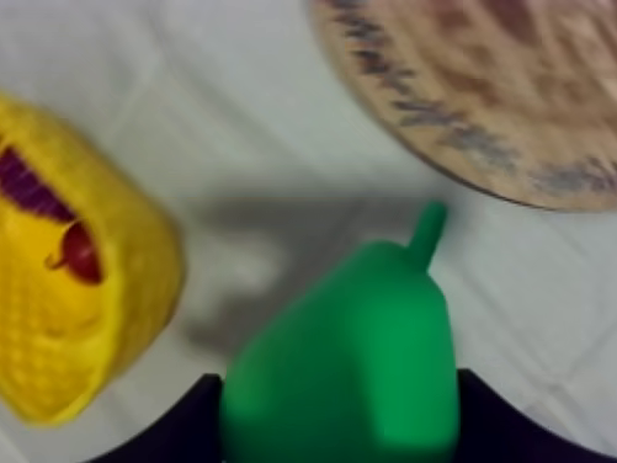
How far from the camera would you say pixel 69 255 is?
1.044ft

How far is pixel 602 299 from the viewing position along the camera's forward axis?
0.284m

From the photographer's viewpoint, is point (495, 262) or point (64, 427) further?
point (64, 427)

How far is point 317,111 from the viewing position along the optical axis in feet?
1.014

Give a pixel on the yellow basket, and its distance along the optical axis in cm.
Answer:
[145,265], 28.9 cm

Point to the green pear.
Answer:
[342, 351]

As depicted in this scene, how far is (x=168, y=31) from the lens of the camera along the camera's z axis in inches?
12.60

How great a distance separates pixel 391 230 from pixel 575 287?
13.6 cm

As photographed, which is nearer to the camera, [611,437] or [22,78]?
[611,437]

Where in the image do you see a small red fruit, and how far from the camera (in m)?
[78, 254], 0.316 m

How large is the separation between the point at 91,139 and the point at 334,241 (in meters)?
0.214

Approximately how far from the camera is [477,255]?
0.994ft

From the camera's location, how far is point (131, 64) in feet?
1.093

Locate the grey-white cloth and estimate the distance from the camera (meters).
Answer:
(219, 74), 0.319 meters

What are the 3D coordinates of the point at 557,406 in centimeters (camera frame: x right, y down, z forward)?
(18.8, 13.4, 30.9)

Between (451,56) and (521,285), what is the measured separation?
0.520ft

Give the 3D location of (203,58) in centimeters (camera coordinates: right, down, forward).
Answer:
(-7.5, -12.3, 31.9)

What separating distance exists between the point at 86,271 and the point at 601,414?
0.406 meters

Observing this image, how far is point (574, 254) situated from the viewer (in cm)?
28.4

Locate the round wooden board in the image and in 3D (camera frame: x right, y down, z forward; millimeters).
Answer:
(527, 100), at (139, -84, 273)

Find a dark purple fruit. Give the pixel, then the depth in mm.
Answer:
[22,185], 317 mm

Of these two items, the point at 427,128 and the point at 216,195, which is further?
the point at 216,195

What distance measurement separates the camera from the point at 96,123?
35.2 centimetres
